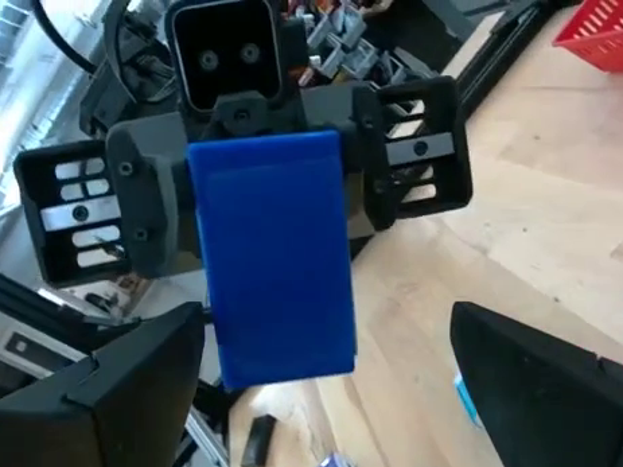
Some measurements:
From end to end, how long is the blue block (mm)? 63
For a two-finger grasp, how wide is the blue block (mm)? 36
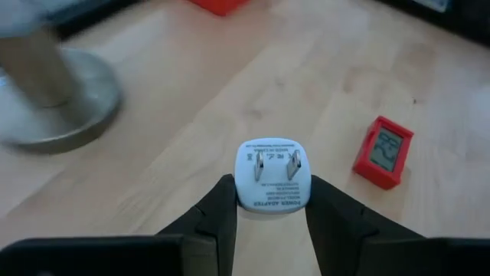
For a two-finger grasp, how wide is the small power adapter (mm)? 29
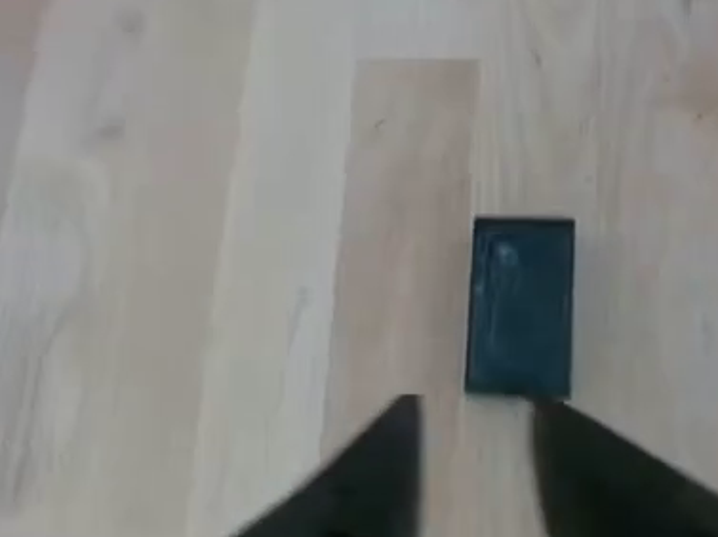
For a two-finger grasp, how wide is the small dark flat block (mm)? 33
